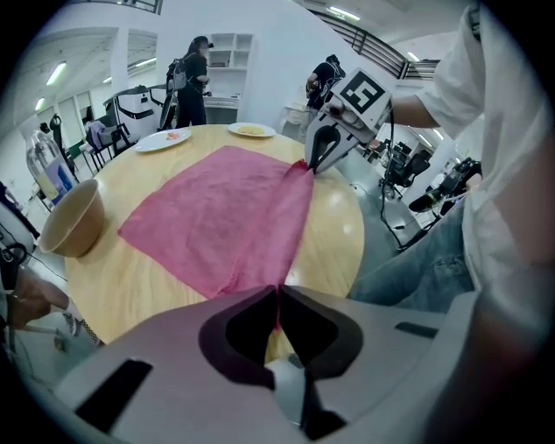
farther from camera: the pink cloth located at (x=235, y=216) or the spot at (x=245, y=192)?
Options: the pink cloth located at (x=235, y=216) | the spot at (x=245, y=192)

the spot at (x=245, y=192)

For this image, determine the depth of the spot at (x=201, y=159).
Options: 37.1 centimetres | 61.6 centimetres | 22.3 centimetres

22.3 centimetres

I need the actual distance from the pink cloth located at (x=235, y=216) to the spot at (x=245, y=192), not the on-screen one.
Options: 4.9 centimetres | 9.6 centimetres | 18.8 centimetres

4.9 centimetres

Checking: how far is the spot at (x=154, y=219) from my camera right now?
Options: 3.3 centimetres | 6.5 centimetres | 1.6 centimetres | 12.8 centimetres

12.8 centimetres

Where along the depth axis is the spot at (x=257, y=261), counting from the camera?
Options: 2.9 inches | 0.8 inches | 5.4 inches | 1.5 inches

5.4 inches

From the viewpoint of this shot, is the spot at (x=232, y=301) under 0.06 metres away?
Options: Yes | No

No

